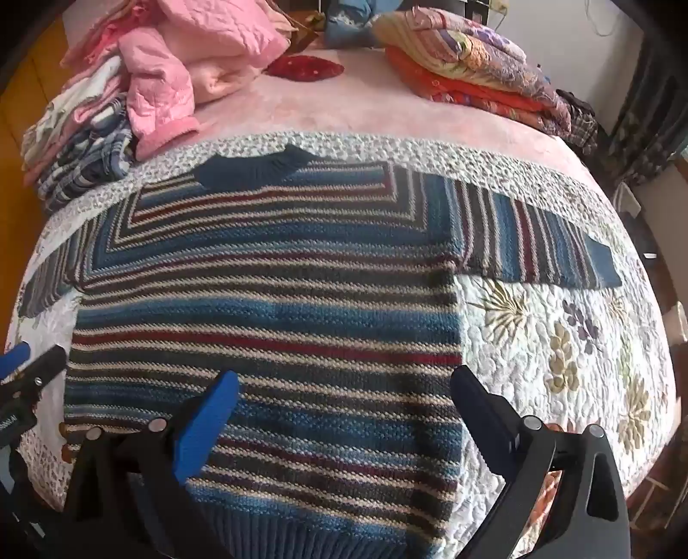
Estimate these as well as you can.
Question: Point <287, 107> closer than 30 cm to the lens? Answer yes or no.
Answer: No

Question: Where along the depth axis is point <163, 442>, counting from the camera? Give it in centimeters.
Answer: 5.8 cm

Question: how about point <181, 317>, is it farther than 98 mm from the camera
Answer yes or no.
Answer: Yes

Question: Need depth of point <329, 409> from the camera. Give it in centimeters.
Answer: 20.5 cm

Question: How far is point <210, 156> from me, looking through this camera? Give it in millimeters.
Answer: 381 mm

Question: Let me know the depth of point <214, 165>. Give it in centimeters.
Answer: 35.2 cm

